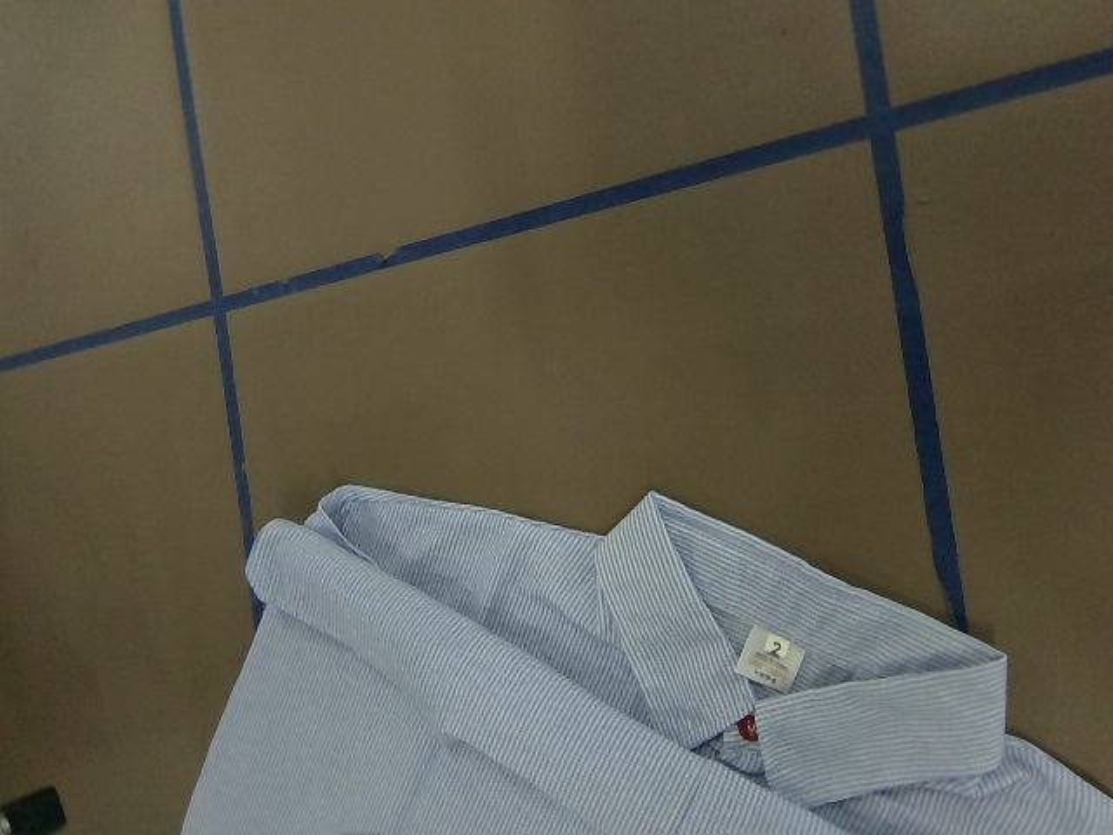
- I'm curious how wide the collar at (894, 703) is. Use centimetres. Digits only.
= 9.3
